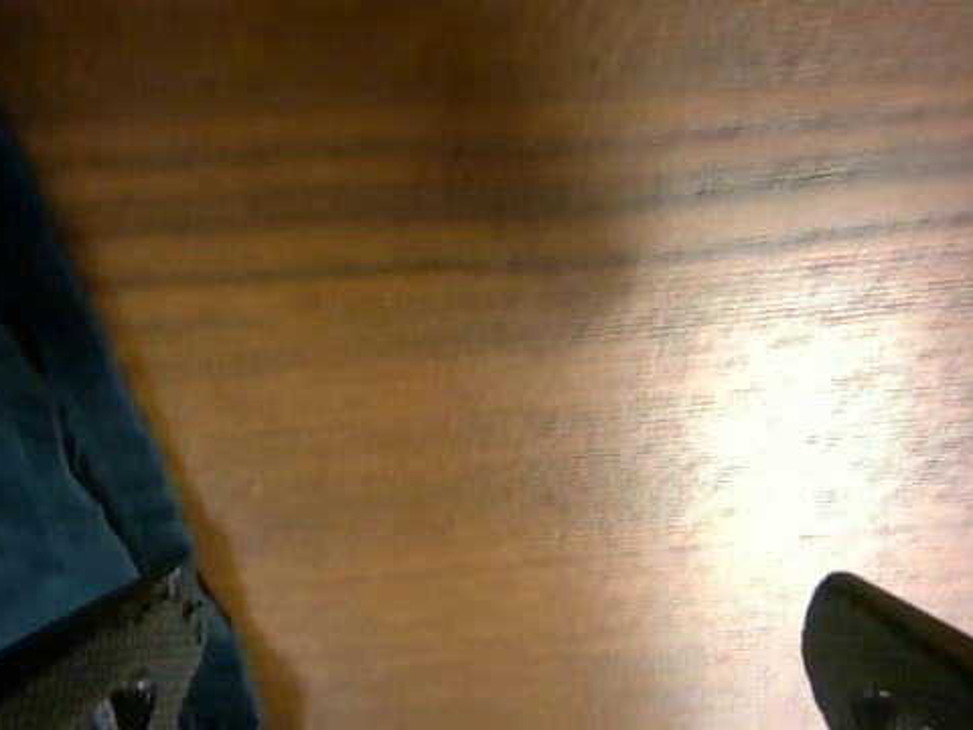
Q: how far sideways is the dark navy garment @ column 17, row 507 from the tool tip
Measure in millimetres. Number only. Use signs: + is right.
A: -103
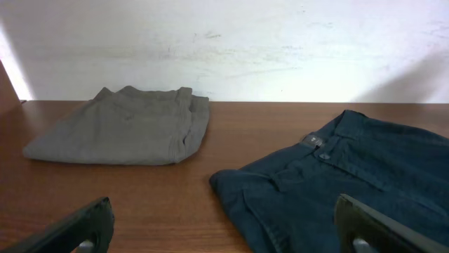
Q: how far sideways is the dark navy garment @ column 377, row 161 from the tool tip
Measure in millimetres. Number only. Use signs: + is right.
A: +259
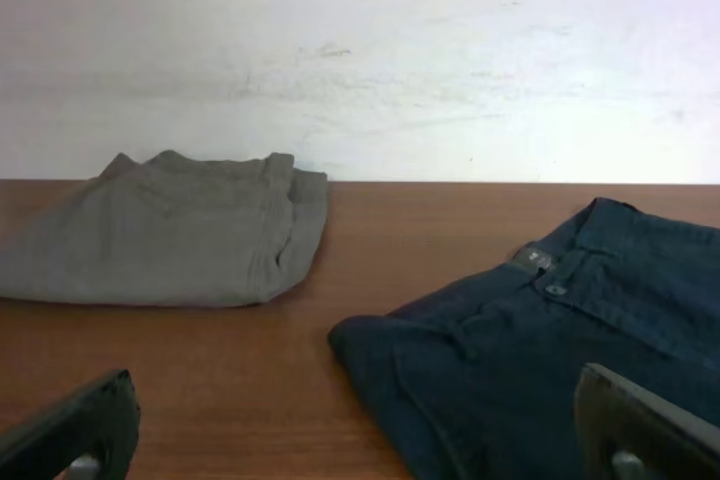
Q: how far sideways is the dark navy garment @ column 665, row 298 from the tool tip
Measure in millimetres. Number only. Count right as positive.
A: +263
